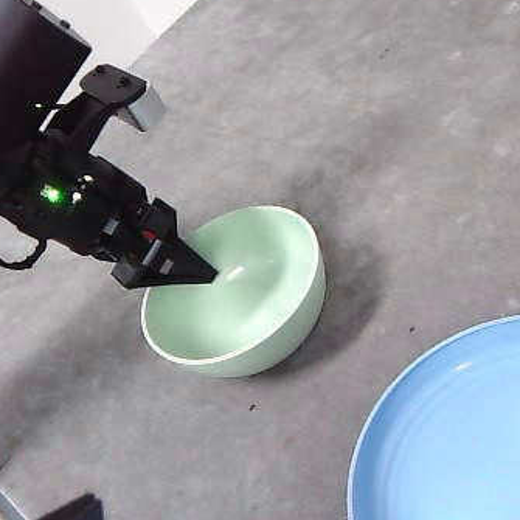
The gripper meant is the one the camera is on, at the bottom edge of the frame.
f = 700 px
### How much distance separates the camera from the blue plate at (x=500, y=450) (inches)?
Approximately 15.4 inches.

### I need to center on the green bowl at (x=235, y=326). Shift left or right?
Left.

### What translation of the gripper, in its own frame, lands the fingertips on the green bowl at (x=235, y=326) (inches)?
Left 3.7 inches, down 4.0 inches, forward 15.2 inches.

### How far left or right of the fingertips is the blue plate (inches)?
Right 3.1 inches.

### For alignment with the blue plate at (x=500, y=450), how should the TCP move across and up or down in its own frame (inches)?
Right 3.1 inches, down 4.9 inches.

